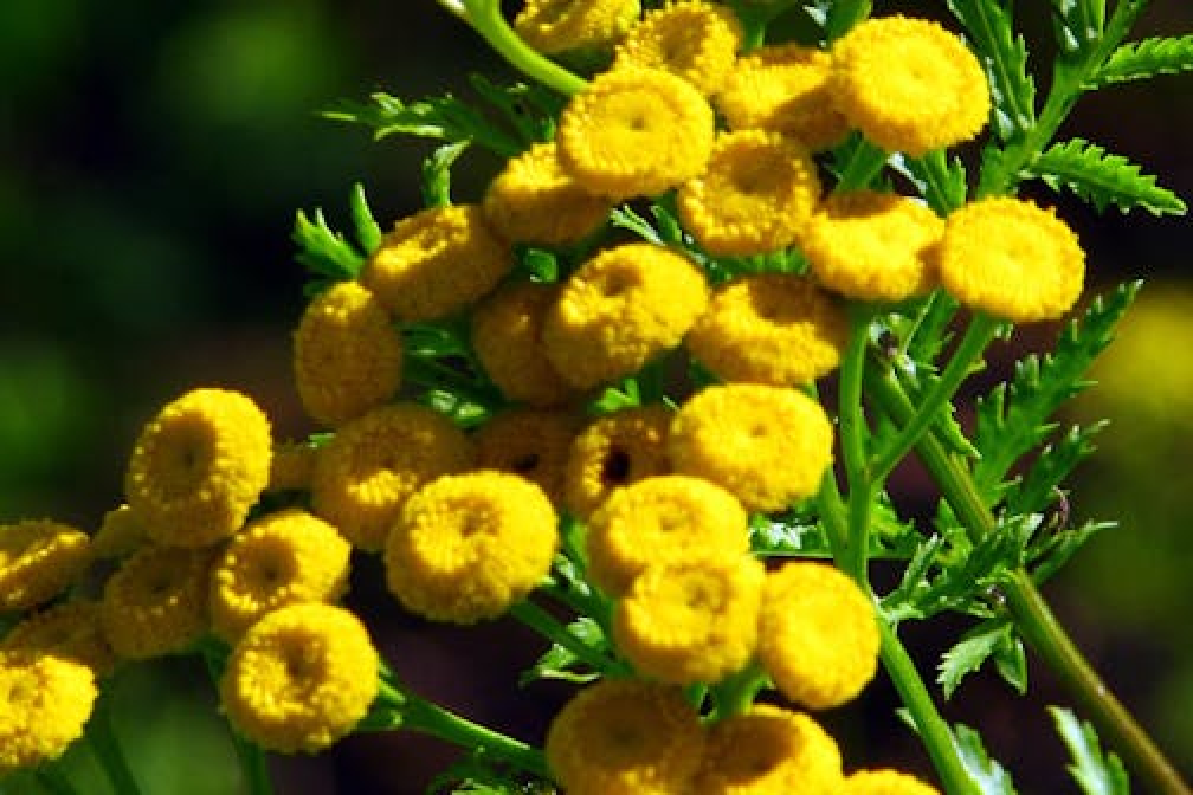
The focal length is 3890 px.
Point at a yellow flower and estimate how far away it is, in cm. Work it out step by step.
Position in the image: (472, 545)
Endpoints: (389, 587), (552, 507)
Span in pixels = √((552 − 389)² + (587 − 507)²) = 182 px
Physical span ≈ 1.1 cm
Distance = focal length × physical span ÷ span in pixels = 3890 × 1.1 ÷ 182 = 23.5 cm
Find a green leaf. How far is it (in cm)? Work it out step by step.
Position in the image: (1101, 178)
Endpoints: (1037, 157), (1184, 207)
Span in pixels = √((1184 − 1037)² + (207 − 157)²) = 155 px
Physical span ≈ 1.0 cm
Distance = focal length × physical span ÷ span in pixels = 3890 × 1.0 ÷ 155 = 25.1 cm
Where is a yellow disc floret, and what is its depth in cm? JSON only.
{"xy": [301, 677], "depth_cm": 22.9}
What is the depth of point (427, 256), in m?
0.24
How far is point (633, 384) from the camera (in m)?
0.24
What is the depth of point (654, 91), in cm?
23.6
